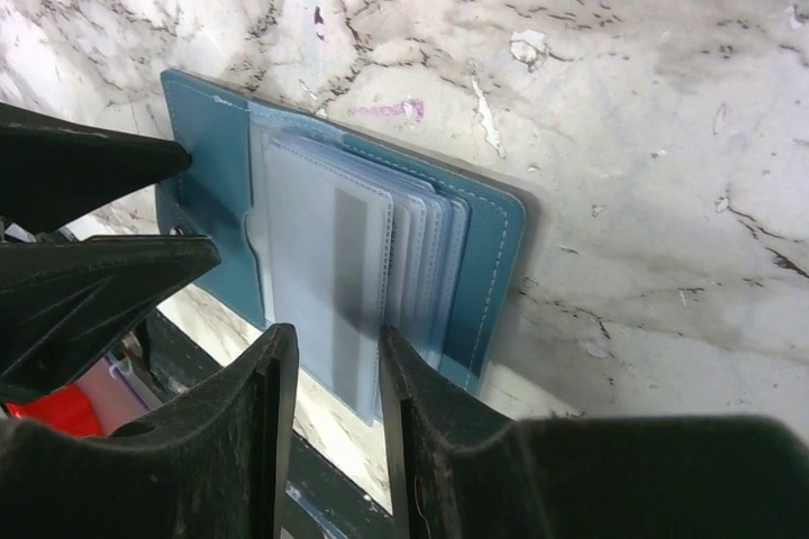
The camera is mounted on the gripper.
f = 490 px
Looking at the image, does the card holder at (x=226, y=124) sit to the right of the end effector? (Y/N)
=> N
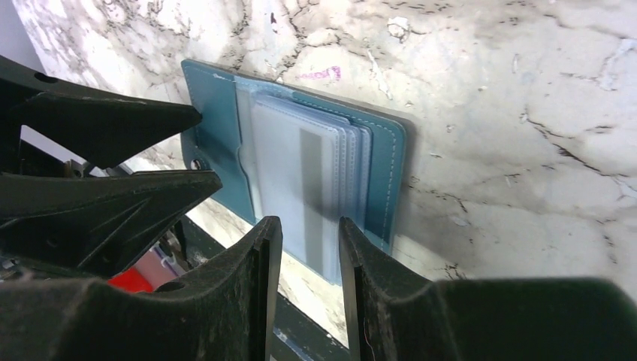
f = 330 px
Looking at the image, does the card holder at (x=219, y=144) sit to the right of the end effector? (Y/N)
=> N
